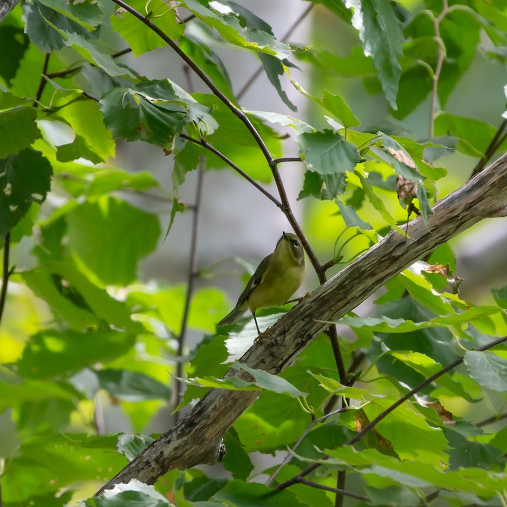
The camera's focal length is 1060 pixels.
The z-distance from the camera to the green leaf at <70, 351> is 110.3 cm.
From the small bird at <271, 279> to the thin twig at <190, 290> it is 11.4 cm.
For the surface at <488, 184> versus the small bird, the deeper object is the small bird.
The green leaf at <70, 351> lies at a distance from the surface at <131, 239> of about 19.2 cm.
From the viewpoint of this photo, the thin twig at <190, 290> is 117.8 cm away.
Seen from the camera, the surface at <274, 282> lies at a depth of 110.0 cm.
